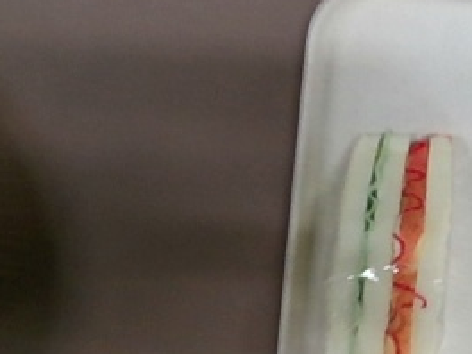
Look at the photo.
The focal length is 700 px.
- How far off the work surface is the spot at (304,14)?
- 0.0 centimeters
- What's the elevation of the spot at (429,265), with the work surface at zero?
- 5.9 centimeters
